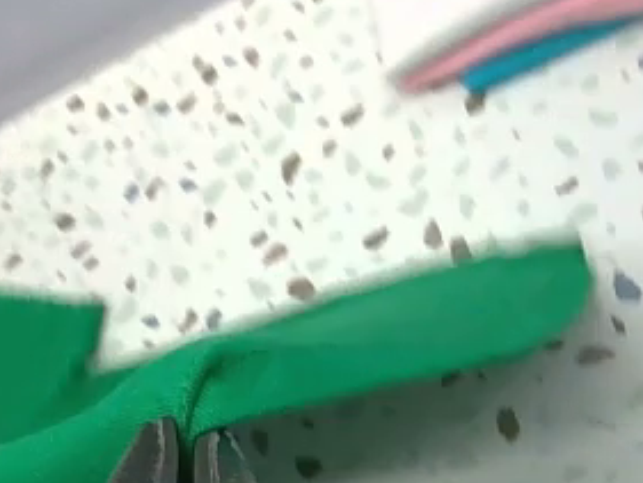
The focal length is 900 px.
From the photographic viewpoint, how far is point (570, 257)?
1.838ft

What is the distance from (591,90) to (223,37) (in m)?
0.317

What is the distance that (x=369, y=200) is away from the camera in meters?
0.647

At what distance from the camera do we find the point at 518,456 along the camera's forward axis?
52.7 centimetres

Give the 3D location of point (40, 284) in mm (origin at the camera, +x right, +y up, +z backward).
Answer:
(-242, -37, -751)

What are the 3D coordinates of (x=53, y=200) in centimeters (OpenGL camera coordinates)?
(-24.0, 3.7, -78.9)

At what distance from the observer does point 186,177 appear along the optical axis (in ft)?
2.405

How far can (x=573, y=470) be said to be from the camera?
511mm

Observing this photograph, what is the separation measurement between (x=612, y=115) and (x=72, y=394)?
430mm

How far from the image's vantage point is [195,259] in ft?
2.267

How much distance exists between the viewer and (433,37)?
0.622 metres

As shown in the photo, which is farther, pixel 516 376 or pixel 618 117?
pixel 618 117

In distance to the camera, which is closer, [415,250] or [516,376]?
[516,376]

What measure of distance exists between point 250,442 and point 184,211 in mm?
207

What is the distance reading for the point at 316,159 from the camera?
683mm

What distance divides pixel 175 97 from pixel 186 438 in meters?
0.677

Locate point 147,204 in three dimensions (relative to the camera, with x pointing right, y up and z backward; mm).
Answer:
(-144, 30, -738)

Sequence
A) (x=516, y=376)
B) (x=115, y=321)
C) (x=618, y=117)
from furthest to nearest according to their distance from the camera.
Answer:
(x=115, y=321), (x=618, y=117), (x=516, y=376)

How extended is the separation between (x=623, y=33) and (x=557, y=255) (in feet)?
0.531

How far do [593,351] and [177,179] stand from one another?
356 mm

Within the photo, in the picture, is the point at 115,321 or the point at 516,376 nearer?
the point at 516,376

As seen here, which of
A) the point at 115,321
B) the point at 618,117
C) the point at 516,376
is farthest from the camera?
the point at 115,321

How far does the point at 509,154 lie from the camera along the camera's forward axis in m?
0.617
